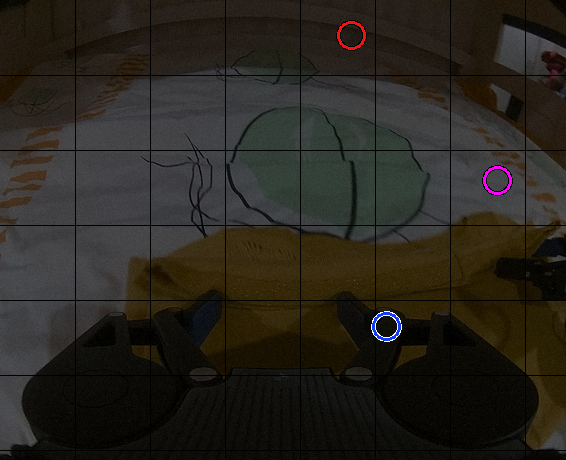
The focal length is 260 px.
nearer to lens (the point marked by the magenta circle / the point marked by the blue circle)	the point marked by the blue circle
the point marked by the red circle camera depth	75.2 centimeters
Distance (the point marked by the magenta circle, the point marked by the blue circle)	38.3 centimeters
